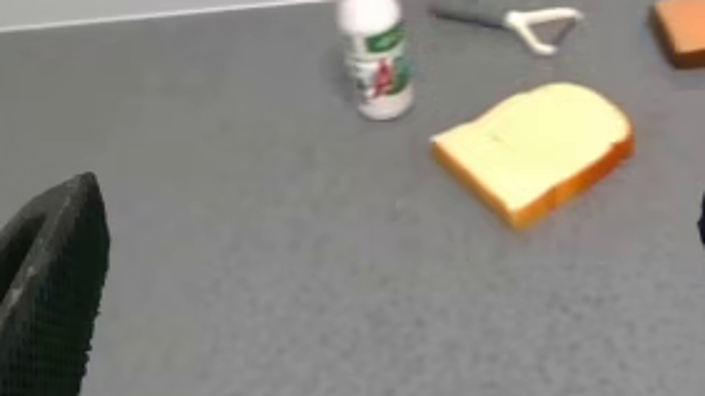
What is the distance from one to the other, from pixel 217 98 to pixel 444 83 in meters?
0.215

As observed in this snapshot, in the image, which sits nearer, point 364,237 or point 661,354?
point 661,354

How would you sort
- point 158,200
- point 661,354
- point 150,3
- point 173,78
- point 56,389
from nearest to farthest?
point 56,389
point 661,354
point 158,200
point 173,78
point 150,3

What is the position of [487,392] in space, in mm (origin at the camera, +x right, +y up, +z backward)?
(84, -121, -499)

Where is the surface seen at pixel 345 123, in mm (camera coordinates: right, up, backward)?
(-7, 65, -708)

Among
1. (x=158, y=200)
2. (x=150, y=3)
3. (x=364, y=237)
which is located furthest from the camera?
(x=150, y=3)

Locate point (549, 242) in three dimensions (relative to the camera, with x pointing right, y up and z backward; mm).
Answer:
(139, -32, -573)

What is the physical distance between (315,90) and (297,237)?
183 mm

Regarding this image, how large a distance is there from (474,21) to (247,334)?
0.385 metres

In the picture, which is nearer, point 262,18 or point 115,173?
point 115,173

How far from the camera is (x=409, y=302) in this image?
0.557 metres

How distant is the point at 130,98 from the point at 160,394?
0.355 metres

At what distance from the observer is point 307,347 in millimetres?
546

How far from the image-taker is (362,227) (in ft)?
2.020

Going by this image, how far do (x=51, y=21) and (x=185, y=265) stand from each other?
17.86 inches

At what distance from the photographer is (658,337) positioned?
50.3cm

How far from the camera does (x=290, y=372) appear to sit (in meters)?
0.535

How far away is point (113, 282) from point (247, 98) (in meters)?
0.227

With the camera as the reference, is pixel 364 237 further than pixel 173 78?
No

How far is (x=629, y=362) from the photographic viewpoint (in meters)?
0.495

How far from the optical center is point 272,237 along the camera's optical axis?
24.59 inches

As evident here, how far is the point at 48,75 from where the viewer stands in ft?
2.803

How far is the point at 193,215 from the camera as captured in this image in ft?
2.164
